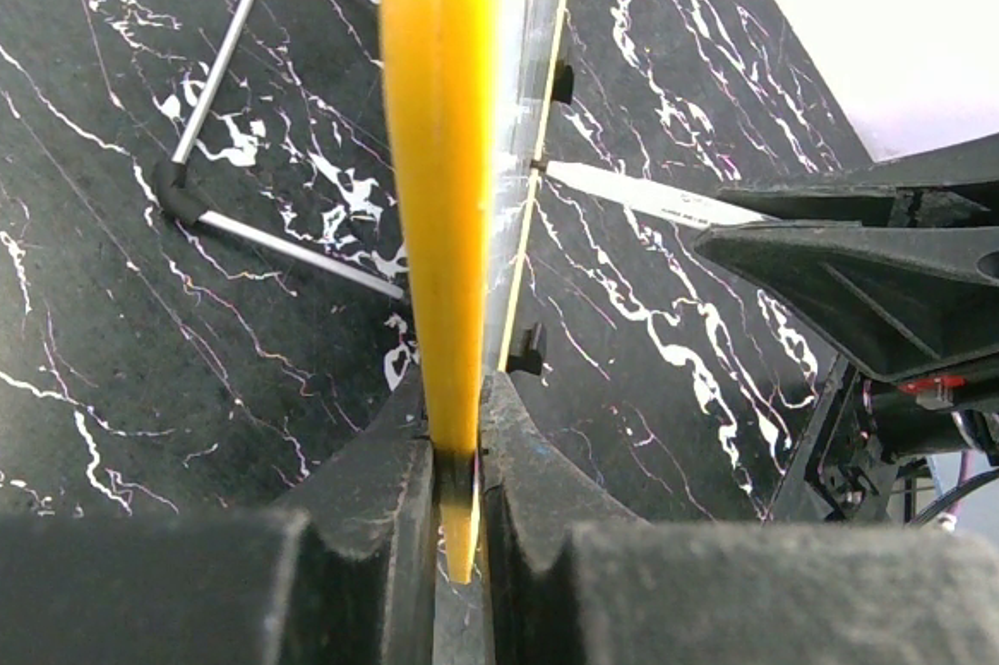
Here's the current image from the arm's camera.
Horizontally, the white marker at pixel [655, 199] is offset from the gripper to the right.
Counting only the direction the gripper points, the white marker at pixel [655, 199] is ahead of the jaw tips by 0.092 m.
